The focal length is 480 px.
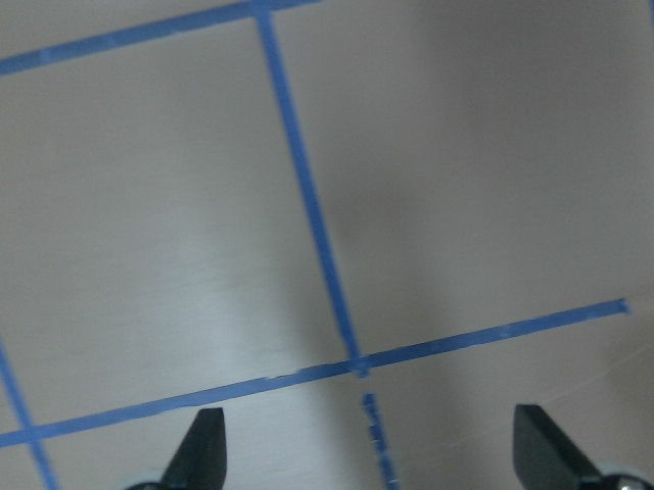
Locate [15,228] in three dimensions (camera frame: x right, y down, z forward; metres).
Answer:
(-0.203, -0.011, 0.302)

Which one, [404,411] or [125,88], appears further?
[404,411]

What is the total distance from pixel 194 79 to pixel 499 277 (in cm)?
23.0

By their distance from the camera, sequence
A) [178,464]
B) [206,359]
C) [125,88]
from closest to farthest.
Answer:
[178,464] < [125,88] < [206,359]

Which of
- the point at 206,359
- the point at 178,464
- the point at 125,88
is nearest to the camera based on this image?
the point at 178,464

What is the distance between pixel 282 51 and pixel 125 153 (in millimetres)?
114

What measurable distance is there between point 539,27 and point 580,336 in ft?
0.670

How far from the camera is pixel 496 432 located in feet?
1.130

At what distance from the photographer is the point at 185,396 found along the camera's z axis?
0.331m

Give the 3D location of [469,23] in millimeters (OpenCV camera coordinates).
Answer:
(79, -131, 280)

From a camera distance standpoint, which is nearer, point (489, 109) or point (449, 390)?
point (489, 109)

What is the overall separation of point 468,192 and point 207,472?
236 mm

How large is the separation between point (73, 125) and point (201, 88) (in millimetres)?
82

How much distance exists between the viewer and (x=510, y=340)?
32.9 centimetres

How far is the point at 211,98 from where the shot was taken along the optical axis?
288mm

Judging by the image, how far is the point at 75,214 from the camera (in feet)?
0.987

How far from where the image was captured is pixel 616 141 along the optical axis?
0.980ft

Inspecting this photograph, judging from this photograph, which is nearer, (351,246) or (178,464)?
(178,464)

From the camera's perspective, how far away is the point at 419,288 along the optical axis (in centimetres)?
31.8

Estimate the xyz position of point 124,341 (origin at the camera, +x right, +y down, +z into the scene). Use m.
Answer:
(-0.142, 0.064, 0.320)

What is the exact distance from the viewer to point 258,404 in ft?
1.091

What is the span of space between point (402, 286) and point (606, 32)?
197 millimetres

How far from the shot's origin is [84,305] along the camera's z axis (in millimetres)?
314
